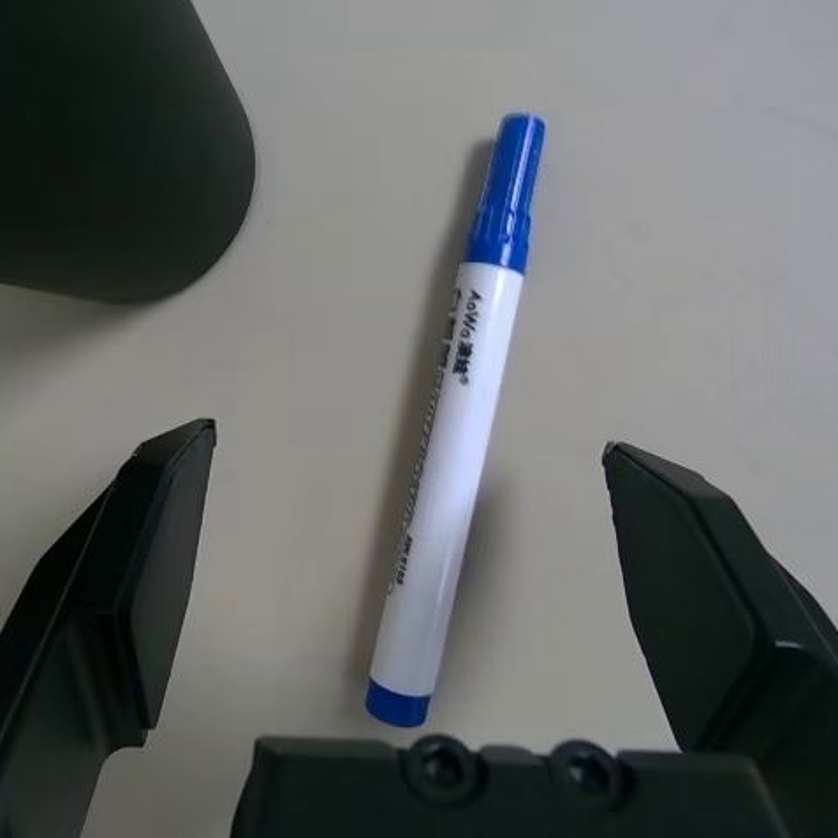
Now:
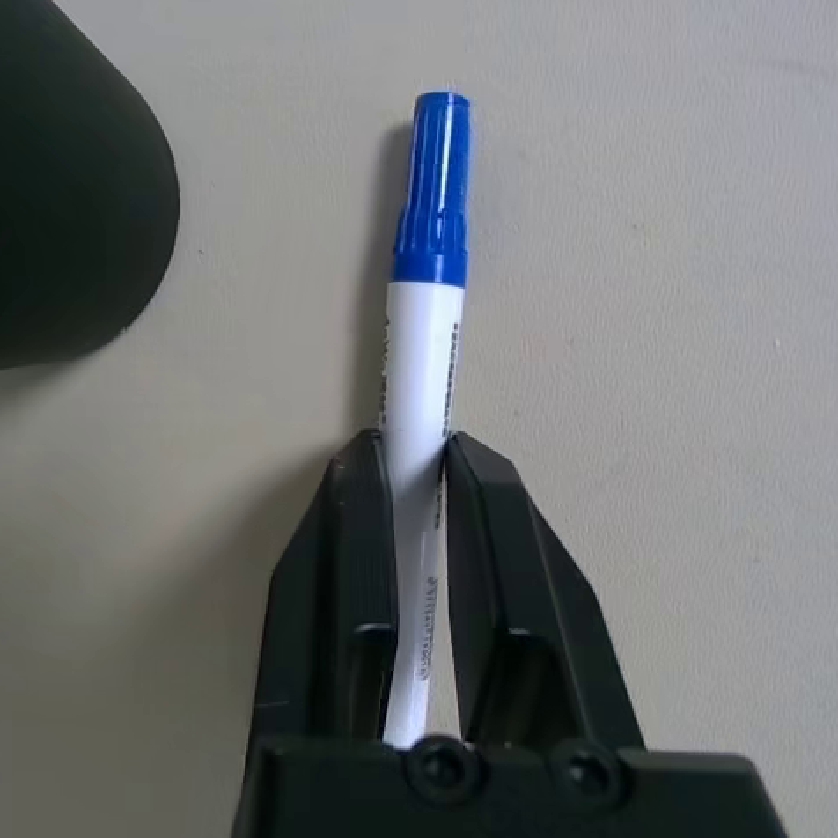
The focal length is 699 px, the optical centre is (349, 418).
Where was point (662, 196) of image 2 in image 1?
[673, 217]
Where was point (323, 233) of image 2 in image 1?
[387, 225]
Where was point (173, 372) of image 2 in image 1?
[248, 331]
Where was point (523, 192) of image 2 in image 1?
[558, 206]
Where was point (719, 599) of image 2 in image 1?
hidden
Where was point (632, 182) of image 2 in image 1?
[649, 204]
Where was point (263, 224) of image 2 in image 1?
[338, 214]
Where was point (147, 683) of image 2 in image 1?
[192, 603]
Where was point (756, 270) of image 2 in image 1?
[748, 285]
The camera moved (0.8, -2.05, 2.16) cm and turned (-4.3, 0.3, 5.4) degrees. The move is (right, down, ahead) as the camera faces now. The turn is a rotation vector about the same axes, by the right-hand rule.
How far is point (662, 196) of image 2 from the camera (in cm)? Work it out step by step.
In image 1: (673, 217)
Lens distortion: small
With the camera's turn undone = (673, 217) rotated by (4.3, -0.3, -5.4) degrees = (654, 129)
Shift in y = 129 − 196 = -67 px
Pixels from centre = 129 − 418 = -289 px
Depth = (focal length × move down − pixels from centre × move ahead) ÷ shift = (699 × (-2.05) − (-289) × 2.16) ÷ (-67) = (-1432.95 − (-624.24)) ÷ (-67) = -808.71 ÷ (-67) = 12.1 cm
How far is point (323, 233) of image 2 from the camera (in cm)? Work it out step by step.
In image 1: (387, 225)
Lens distortion: small
With the camera's turn undone = (387, 225) rotated by (4.3, -0.3, -5.4) degrees = (363, 165)
Shift in y = 165 − 233 = -68 px
Pixels from centre = 165 − 418 = -253 px
Depth = (focal length × move down − pixels from centre × move ahead) ÷ shift = (699 × (-2.05) − (-253) × 2.16) ÷ (-68) = (-1432.95 − (-546.48)) ÷ (-68) = -886.47 ÷ (-68) = 13.0 cm
